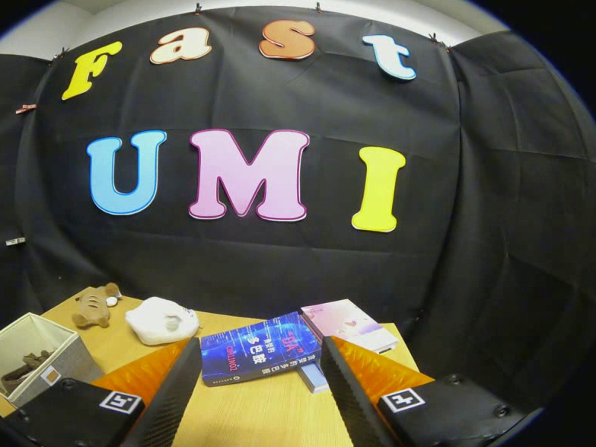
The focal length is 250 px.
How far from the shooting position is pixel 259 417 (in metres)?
0.320

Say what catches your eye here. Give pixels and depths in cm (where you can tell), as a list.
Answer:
- dark blue book (260,347): 46.7 cm
- wooden tabletop (245,438)

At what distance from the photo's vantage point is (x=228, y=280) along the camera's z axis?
0.776 meters

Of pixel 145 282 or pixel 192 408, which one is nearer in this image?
pixel 192 408

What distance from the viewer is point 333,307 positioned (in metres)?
0.622

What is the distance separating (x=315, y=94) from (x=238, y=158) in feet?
1.132

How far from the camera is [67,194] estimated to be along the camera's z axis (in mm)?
676

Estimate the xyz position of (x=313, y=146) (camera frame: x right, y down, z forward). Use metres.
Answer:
(0.051, -0.268, 0.728)

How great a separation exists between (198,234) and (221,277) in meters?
0.181

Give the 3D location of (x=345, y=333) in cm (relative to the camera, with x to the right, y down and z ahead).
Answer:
(11.4, 27.7, 49.9)

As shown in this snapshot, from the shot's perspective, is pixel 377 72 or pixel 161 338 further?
pixel 377 72

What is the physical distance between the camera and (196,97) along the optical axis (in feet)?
2.195

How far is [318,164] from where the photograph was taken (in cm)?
73.8

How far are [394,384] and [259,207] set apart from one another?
2.286 ft

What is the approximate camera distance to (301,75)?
68.6 centimetres

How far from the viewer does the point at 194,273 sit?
766 mm

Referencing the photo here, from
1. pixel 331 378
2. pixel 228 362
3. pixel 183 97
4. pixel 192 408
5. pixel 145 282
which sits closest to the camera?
pixel 331 378

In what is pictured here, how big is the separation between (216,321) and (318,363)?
1.163 ft
